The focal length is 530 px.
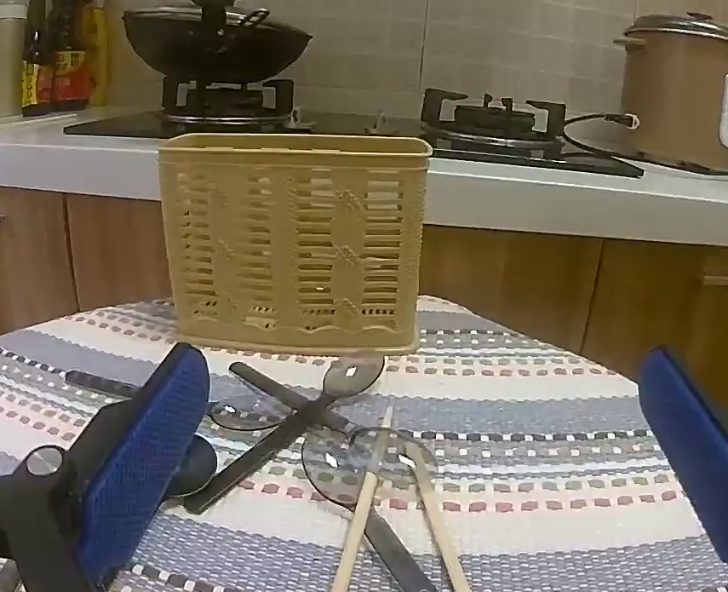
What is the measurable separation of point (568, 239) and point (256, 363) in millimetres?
334

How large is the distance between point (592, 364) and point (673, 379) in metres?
0.293

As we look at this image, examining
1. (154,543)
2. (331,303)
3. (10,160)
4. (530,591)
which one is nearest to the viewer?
(530,591)

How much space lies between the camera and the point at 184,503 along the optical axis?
242 mm

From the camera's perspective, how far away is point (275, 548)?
223mm

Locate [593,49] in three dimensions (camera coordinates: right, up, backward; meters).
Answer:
(0.475, 0.503, -0.926)

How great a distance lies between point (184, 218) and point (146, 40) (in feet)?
1.574

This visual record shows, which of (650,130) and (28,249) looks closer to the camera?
(28,249)

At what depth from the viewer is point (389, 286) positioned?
36.1 centimetres

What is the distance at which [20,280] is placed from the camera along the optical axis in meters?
0.582

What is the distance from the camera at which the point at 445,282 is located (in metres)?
0.535

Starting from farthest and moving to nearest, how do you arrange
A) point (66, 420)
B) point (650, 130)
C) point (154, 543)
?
point (650, 130) → point (66, 420) → point (154, 543)

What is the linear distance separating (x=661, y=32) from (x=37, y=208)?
0.920 metres

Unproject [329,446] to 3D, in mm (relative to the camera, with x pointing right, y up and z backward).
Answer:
(-21, -86, -290)

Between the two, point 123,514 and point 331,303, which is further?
point 331,303

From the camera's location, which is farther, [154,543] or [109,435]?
[154,543]

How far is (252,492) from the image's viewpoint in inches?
10.06

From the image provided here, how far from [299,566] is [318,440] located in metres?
0.090

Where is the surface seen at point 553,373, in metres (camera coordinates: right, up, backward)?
(0.131, -0.057, -0.349)

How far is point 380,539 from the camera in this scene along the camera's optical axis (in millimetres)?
227

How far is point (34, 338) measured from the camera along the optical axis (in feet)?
1.200

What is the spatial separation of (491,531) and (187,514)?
14.7 centimetres

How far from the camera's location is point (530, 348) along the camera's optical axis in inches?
14.95
